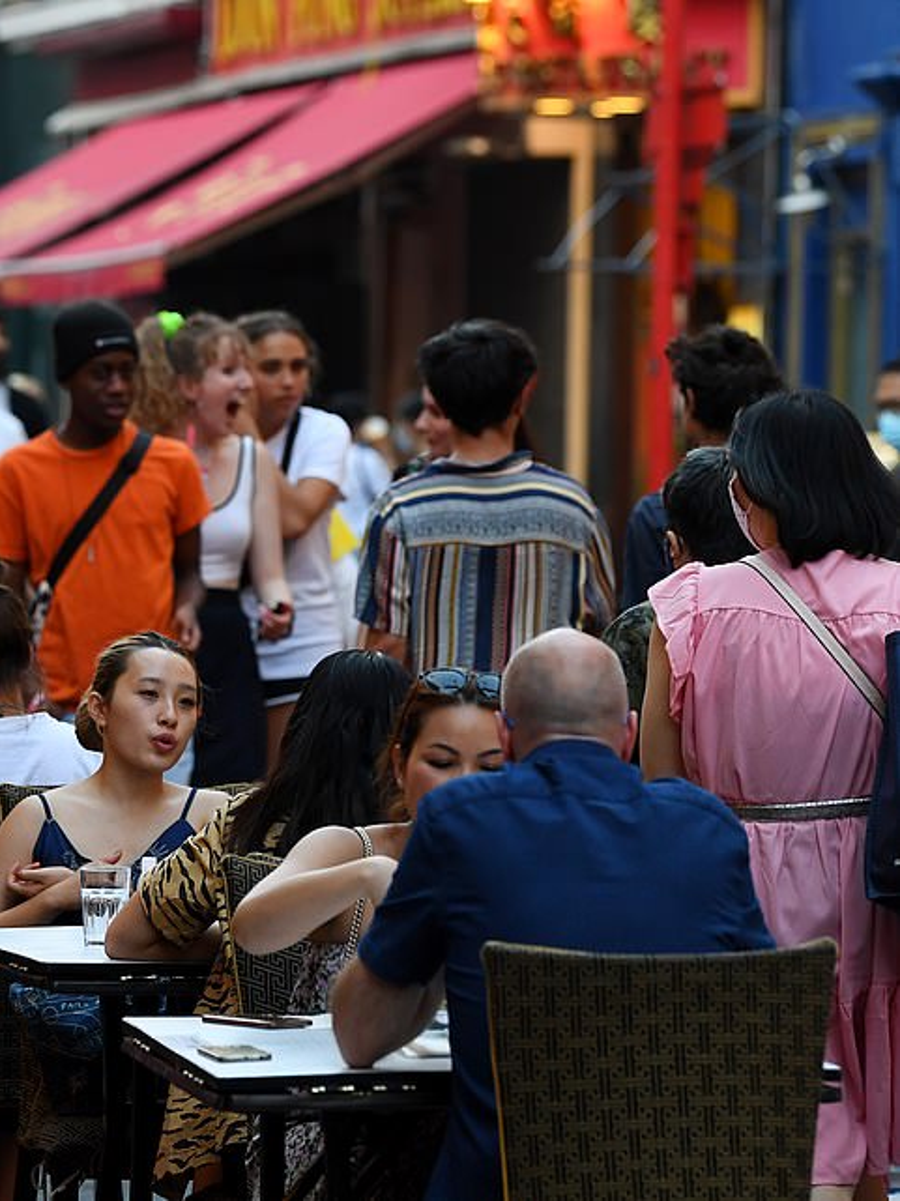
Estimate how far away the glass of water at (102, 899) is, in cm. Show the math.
Edges: (104, 863), (101, 946)
Actual size: about 16.6 cm
Apparent size = sqrt((104 - 101)^2 + (946 - 863)^2) = 83 px
Focal length: about 6810 px
Depth = focal length * actual size / apparent size = 6810 * 16.6 / 83 = 1362.0 cm
